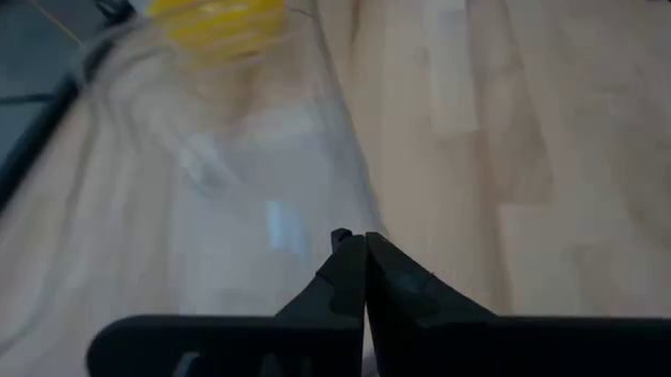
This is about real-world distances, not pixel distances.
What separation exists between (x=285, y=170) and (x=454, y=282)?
7.25 inches

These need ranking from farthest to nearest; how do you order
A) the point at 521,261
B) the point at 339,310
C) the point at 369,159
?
the point at 369,159 > the point at 521,261 > the point at 339,310

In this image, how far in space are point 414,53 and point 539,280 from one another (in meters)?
0.285

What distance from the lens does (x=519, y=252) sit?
239mm

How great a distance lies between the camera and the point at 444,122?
323 mm

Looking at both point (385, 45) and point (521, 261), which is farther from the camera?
point (385, 45)

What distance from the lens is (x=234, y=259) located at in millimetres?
278

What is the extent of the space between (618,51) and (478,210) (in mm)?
249

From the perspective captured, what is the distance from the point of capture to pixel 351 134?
346 millimetres

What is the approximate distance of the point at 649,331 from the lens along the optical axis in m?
0.035

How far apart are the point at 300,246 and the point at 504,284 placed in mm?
152

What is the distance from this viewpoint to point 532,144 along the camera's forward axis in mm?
282

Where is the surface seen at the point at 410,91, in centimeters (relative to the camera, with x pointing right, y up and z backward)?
(7.8, 10.2, -36.5)

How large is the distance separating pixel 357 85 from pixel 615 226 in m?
0.269

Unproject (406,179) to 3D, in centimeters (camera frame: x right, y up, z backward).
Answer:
(5.7, 0.7, -28.5)

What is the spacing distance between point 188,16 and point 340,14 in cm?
19.7

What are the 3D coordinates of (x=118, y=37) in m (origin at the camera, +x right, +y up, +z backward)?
(-0.335, 0.233, -0.536)

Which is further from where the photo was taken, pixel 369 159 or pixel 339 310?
pixel 369 159

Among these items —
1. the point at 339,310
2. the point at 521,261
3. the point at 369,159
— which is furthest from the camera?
the point at 369,159

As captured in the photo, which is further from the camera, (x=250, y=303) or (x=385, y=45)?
(x=385, y=45)

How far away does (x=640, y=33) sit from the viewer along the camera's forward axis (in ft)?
1.161

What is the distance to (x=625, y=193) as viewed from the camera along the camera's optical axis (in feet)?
0.812

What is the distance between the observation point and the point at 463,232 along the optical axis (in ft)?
0.831
